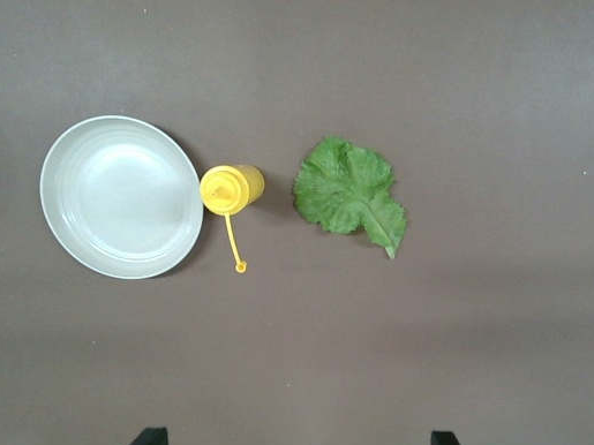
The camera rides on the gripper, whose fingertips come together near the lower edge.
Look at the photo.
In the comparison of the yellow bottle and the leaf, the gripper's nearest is the yellow bottle.
